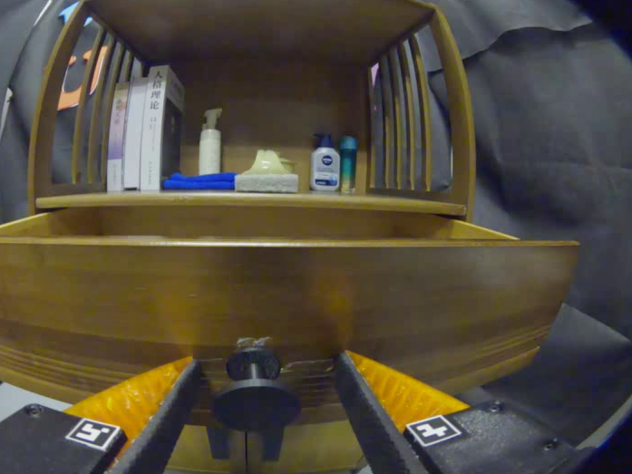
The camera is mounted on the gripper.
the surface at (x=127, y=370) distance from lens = 12.3 cm
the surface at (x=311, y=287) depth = 13.2 cm
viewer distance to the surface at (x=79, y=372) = 11.6 cm
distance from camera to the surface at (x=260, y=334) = 13.3 cm
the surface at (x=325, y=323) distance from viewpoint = 13.9 cm
